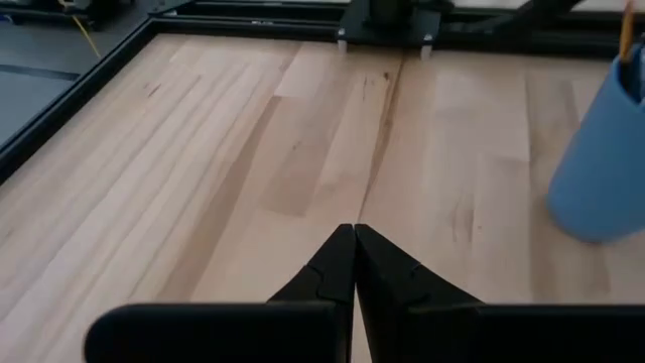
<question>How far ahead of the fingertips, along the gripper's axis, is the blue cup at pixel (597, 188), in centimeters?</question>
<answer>9.8 centimeters</answer>
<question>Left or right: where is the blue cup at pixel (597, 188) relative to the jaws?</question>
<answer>Right</answer>
